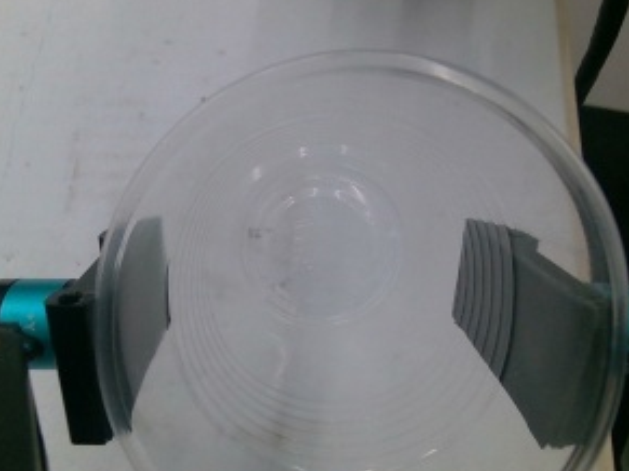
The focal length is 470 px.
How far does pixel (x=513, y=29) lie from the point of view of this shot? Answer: About 0.288 m.
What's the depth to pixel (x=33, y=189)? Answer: About 0.237 m.
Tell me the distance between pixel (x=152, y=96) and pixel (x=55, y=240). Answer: About 0.096 m.
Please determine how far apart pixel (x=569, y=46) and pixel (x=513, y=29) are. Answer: About 0.034 m.
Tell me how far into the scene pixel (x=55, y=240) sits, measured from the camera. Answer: About 0.230 m.
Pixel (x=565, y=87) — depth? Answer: About 0.278 m.
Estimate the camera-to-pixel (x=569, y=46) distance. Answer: About 0.289 m.
